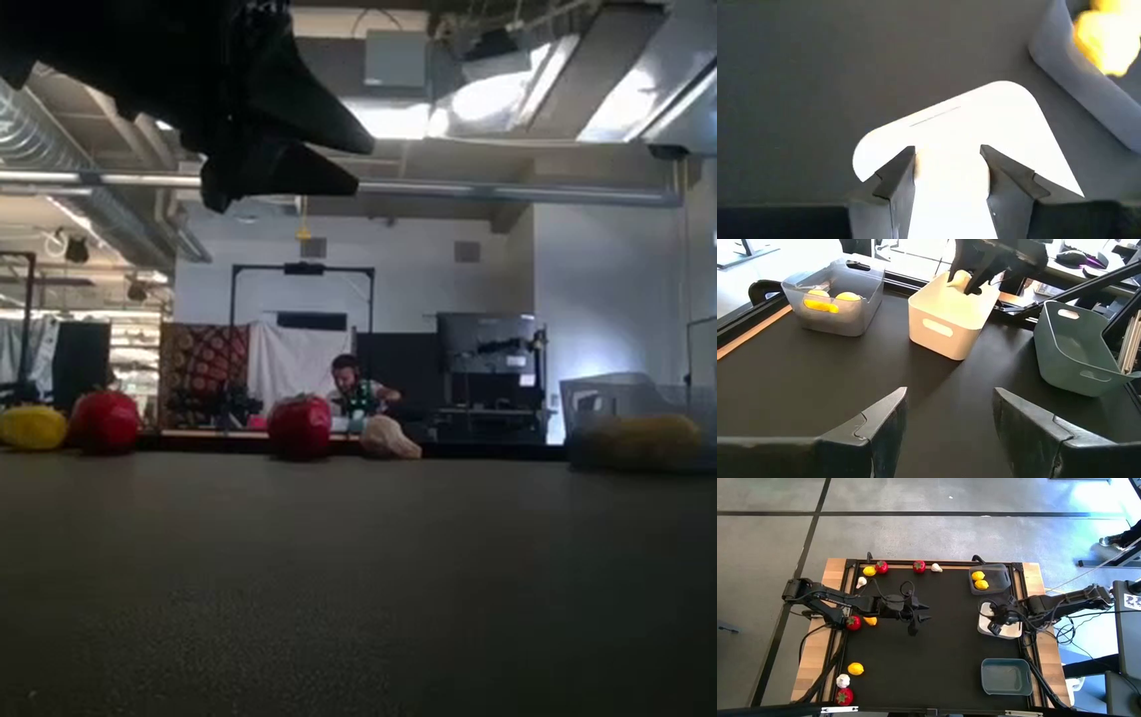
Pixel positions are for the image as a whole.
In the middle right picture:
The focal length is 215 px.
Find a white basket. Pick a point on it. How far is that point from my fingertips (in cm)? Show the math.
Where the fingertips would meet: at (950, 398), depth: about 11.0 cm
White basket: at (945, 323), depth: about 35.2 cm
Ahead = object depth - fingertip depth = 35.2 - 11.0 = 24.2 cm
Right of the fingertips: about 1.3 cm
Down from the fingertips: about -8.1 cm
Total distance = sqrt(ahead^2 + right^2 + down^2) = sqrt(24.2^2 + 1.3^2 + (-8.1)^2) = 25.6 cm
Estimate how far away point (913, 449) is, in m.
0.270
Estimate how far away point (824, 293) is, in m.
0.403
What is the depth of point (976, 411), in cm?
32.8
